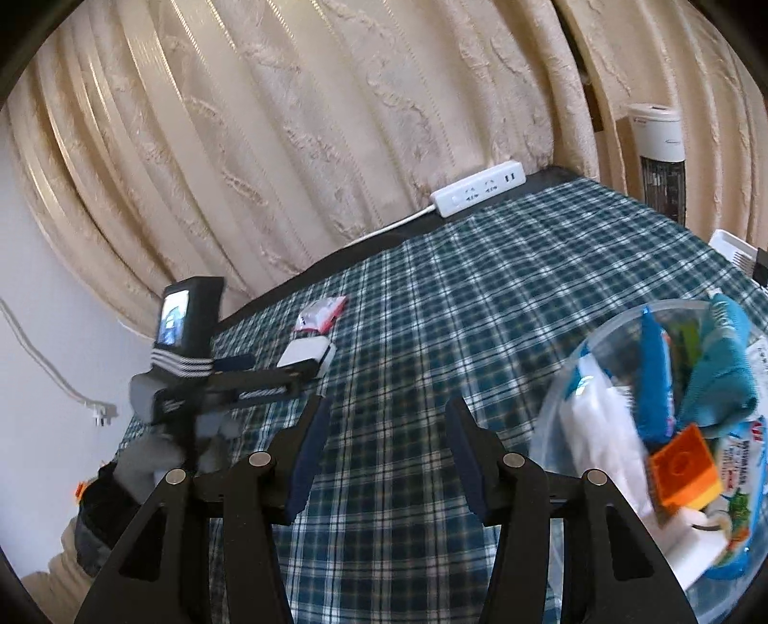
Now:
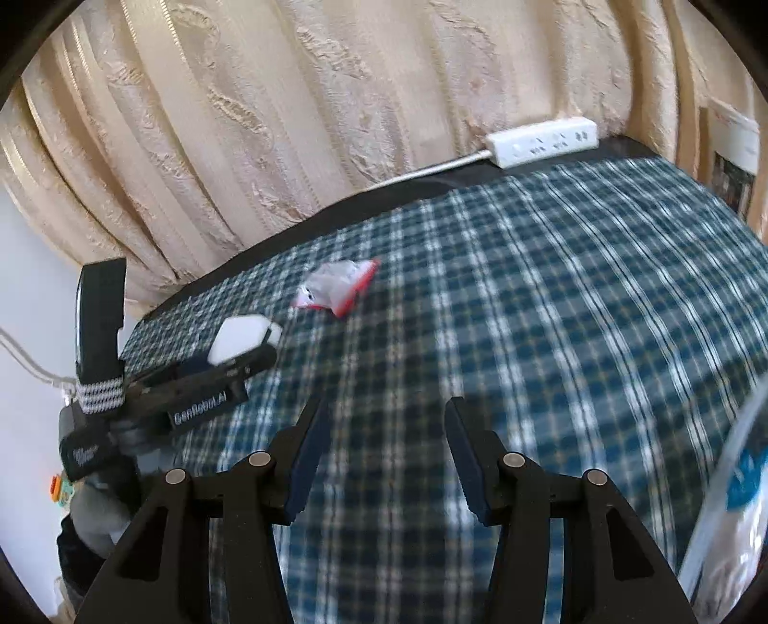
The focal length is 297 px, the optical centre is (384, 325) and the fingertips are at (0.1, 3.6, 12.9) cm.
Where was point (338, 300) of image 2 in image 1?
[321, 323]
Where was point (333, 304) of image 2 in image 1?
[318, 326]
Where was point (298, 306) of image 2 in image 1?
[296, 330]
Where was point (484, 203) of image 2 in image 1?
[425, 247]
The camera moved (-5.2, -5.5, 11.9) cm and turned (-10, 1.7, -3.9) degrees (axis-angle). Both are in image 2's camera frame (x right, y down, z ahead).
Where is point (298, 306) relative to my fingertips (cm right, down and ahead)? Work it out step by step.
Same point in image 1: (296, 330)
Lens distortion: small
Without the rotation = (296, 330) rotated by (10, -1.7, 3.9) degrees = (287, 271)
Shift in y = 271 − 306 = -35 px
Pixels from centre = 271 − 325 = -54 px
Depth = (focal length × move down − pixels from centre × move ahead) ÷ shift = (297 × (-5.5) − (-54) × 11.9) ÷ (-35) = (-1633.5 − (-642.6)) ÷ (-35) = -990.9 ÷ (-35) = 28.3 cm
Right of the camera ≈ -8.5 cm
Down from the camera ≈ -1.9 cm
From the fingertips = (right, down, depth) − fingertips = (-8.5, -1.9, 28.3) − (0.1, 3.6, 12.9) = (-8.6, -5.5, 15.4) cm
Between the fingers? no
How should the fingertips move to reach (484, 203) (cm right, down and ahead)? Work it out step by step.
Same point in image 1: (425, 247)
Lens distortion: too large to triangulate
Depth ≈ 29.9 cm
Right of the camera ≈ 11.2 cm
Down from the camera ≈ -13.7 cm
From the fingertips = (right, down, depth) − fingertips = (11.2, -13.7, 29.9) − (0.1, 3.6, 12.9) = (11.1, -17.3, 17.0) cm
Between the fingers? no
